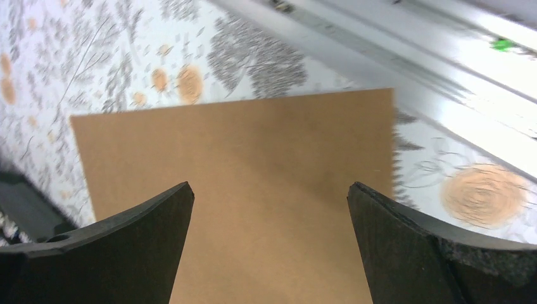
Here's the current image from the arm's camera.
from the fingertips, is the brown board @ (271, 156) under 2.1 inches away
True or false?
False.
